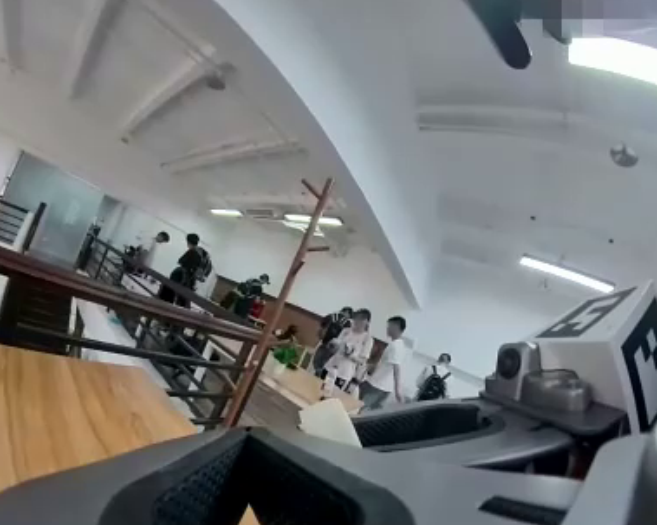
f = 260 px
Input: Give an estimate of the distance between the point at (288, 106) and the block at (331, 420). [m]
Output: I get 1.43 metres.
Input: Give an estimate of the distance between the point at (266, 312) and the point at (241, 193). [m]
Output: I get 2.61 metres.
Input: Give an estimate of the distance between the point at (259, 252) and the point at (444, 309). [m]
Output: I get 3.83 metres.
Input: Give an estimate of the distance between the point at (70, 92) and the point at (89, 198). [m]
Output: I get 2.27 metres.
Input: The block at (331, 420) — depth? [m]
Output: Roughly 0.11 metres from the viewpoint.
Input: Range to the point at (259, 252)? [m]
Output: 5.72 metres.
Input: Is the point at (288, 106) less than 2 metres away from where the picture was taken? True or false?
Output: True
Input: Say which is nearer to the lens: the point at (444, 309) or the point at (266, 312).
Output: The point at (444, 309) sits closer.
